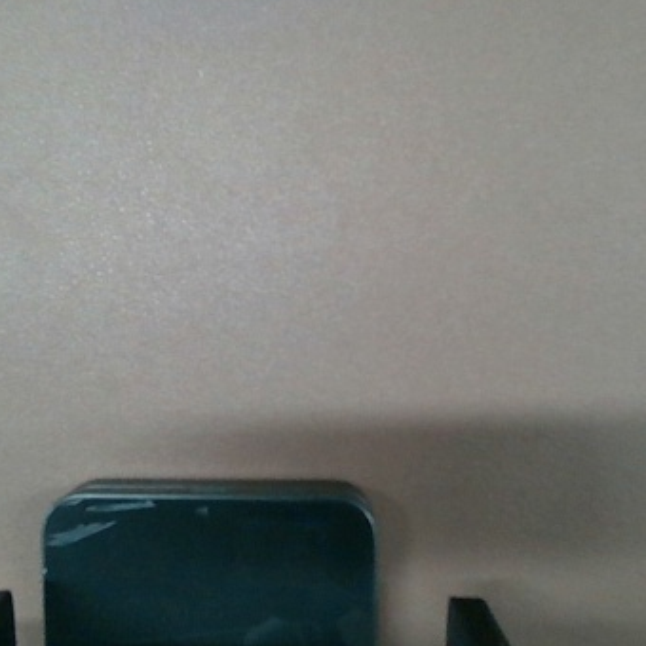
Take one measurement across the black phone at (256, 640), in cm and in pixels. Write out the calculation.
Physical size: about 7.1 cm
Opposite edges: (46, 640), (375, 640)
Size in pixels = 375 - 46 = 329 px
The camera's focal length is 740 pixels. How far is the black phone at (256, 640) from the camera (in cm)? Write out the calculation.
Distance from the camera = focal length * physical size / size in pixels = 740 * 7.1 / 329 = 16.0 cm
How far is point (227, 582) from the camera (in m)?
0.156
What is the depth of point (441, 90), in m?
0.165
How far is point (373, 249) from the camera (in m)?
0.167
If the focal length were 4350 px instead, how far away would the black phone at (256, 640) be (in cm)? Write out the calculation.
Distance from the camera = focal length * physical size / size in pixels = 4350 * 7.1 / 329 = 93.9 cm
